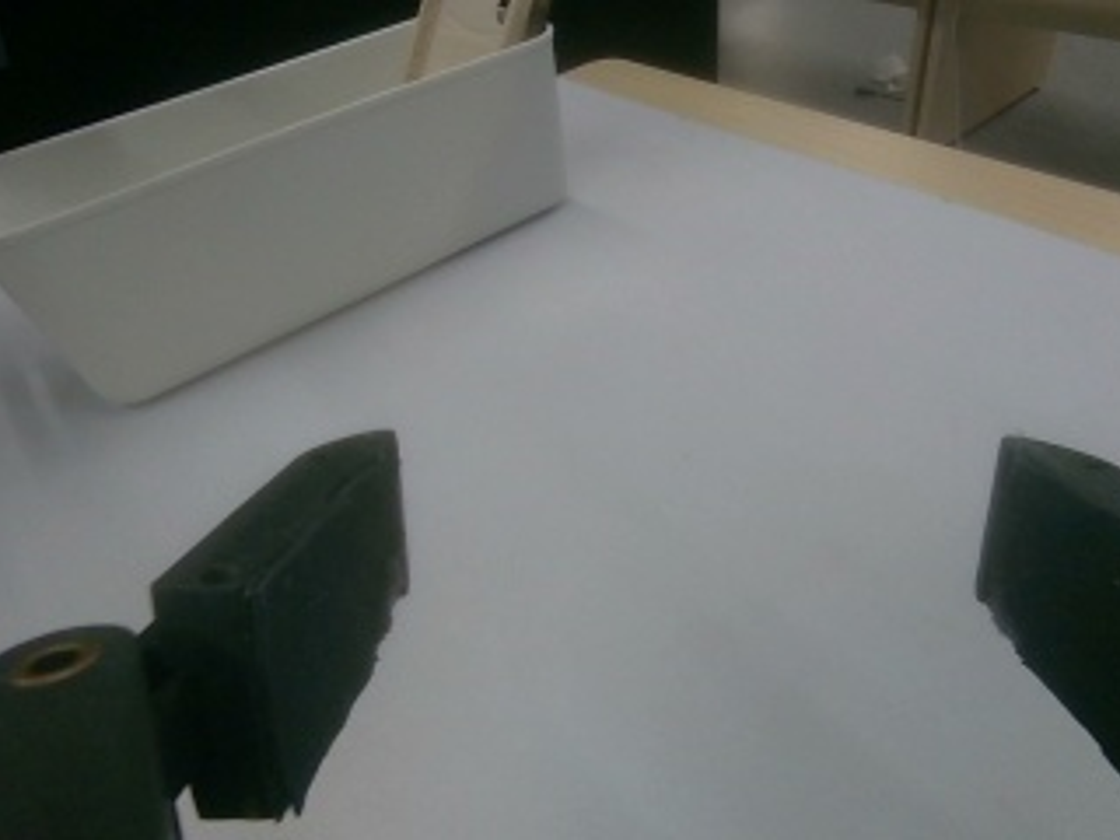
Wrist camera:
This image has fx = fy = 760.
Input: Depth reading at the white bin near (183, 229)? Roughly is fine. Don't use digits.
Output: thirty-two centimetres
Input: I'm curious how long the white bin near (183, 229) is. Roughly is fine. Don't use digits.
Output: twenty-six centimetres
